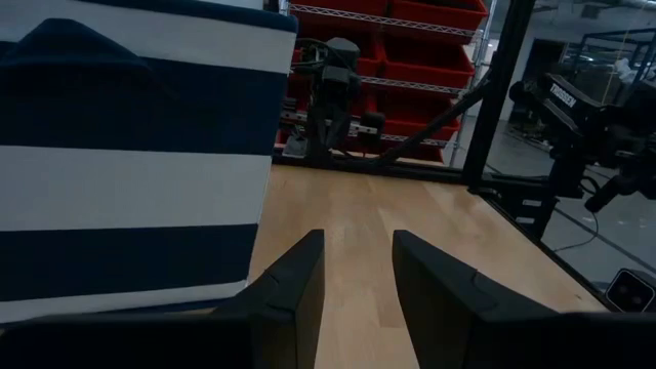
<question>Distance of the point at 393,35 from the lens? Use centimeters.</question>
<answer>roughly 182.5 centimeters</answer>
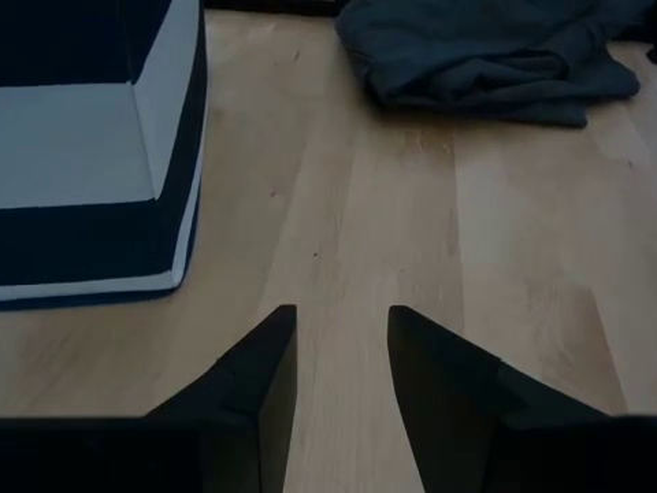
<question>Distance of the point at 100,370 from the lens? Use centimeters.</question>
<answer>roughly 25.2 centimeters</answer>
